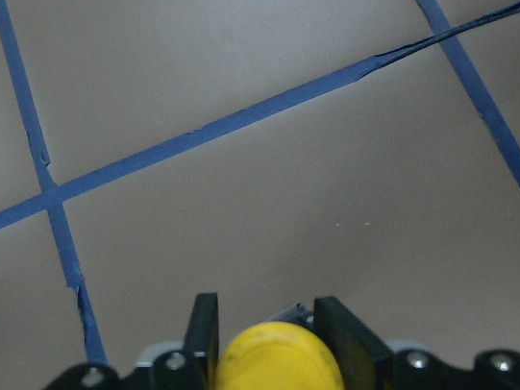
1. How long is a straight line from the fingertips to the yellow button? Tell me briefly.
The fingertips are 3.3 cm from the yellow button.
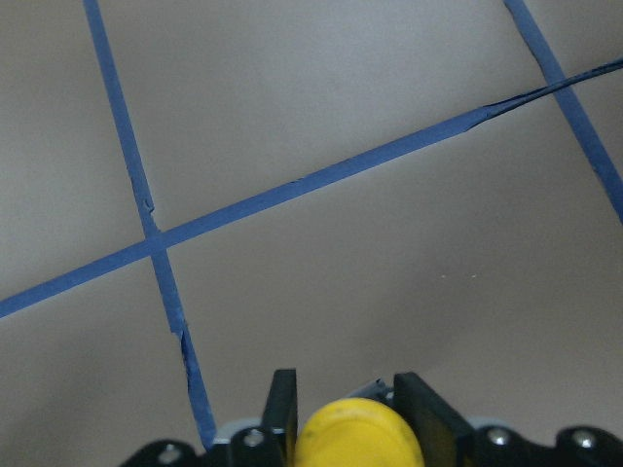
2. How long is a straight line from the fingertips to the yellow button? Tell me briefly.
The fingertips are 3.3 cm from the yellow button.
